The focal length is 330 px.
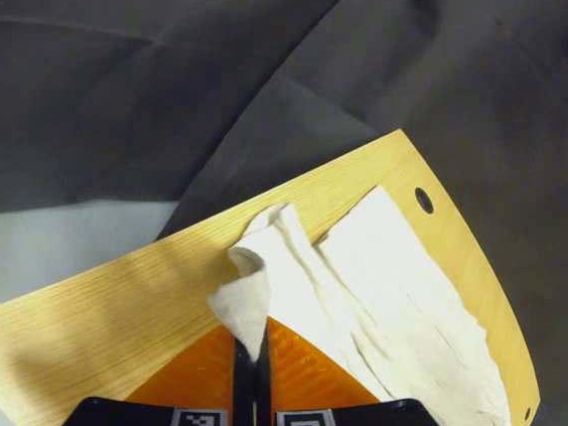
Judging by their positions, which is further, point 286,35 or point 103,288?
point 286,35

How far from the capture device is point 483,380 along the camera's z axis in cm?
40.9

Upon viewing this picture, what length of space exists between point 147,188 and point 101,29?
0.588 meters

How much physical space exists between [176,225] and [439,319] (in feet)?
2.373

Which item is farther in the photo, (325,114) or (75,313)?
(325,114)

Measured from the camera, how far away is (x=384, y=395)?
0.269 m

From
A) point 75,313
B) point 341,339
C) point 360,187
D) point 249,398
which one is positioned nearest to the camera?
point 249,398

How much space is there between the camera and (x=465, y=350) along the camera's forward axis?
0.406 m

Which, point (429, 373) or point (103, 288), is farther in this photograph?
point (429, 373)

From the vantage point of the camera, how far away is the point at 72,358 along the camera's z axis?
150 millimetres

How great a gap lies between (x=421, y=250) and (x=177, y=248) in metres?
0.359

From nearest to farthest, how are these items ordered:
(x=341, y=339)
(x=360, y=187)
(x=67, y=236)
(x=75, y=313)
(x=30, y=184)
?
(x=75, y=313) → (x=341, y=339) → (x=360, y=187) → (x=30, y=184) → (x=67, y=236)

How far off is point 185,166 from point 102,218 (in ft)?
1.137

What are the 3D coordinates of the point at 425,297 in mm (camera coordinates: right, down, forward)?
(194, 133, 397)

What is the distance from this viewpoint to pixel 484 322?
19.94 inches

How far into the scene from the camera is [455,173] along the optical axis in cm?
62.8

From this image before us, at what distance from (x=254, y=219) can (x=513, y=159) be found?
1.829 feet

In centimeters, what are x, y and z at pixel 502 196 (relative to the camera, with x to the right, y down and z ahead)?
(46.7, -2.5, 57.4)

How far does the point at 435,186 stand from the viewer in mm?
636

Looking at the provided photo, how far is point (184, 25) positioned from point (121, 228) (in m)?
0.741

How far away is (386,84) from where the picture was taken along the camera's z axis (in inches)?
23.34

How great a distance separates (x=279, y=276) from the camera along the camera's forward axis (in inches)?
10.51

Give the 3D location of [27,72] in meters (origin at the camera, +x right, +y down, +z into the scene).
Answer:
(-0.387, -0.235, 0.327)
